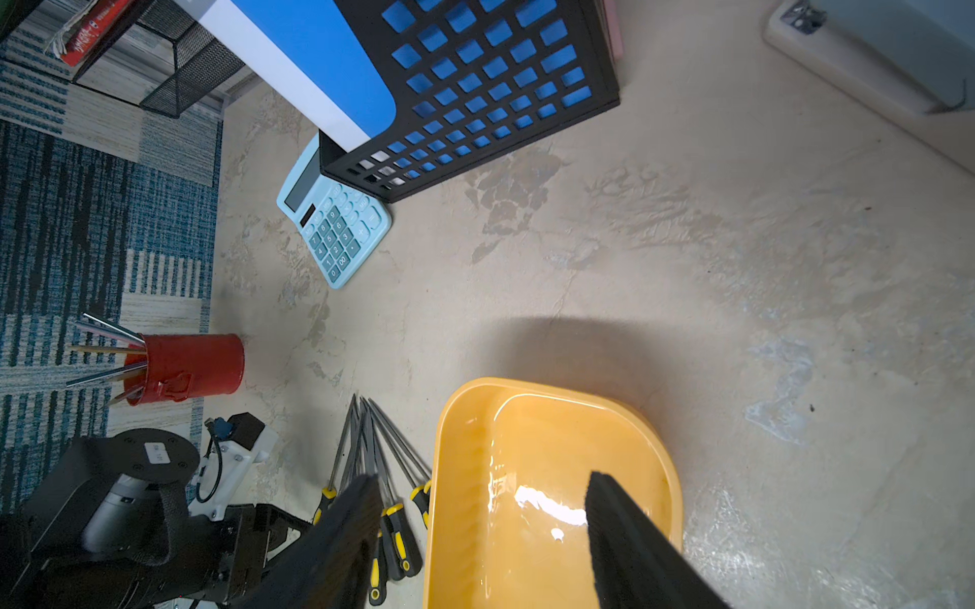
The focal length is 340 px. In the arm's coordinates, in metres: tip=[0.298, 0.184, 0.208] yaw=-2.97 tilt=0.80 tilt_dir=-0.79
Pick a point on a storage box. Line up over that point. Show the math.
Storage box: pixel (554, 438)
Going straight down, the gripper lands at: (614, 412)
Gap right in the image ≈ -0.047 m
Gap up in the image ≈ -0.022 m
Image right, in the arm's axes = (cos(yaw), sin(yaw)) = (cos(-2.97), sin(-2.97)) = (-0.985, -0.171)
Image up, in the arm's axes = (-sin(yaw), cos(yaw)) = (0.171, -0.985)
Move = gap right · image right + gap up · image up = -0.047 · (-0.985, -0.171) + (-0.022) · (0.171, -0.985) = (0.043, 0.030) m
New position = tip + move = (0.298, 0.184) + (0.043, 0.030) = (0.341, 0.214) m
Distance to move = √(0.043² + 0.030²) = 0.052 m
Lined up before the move (within 0.02 m)? 0.052 ≥ 0.02, so no
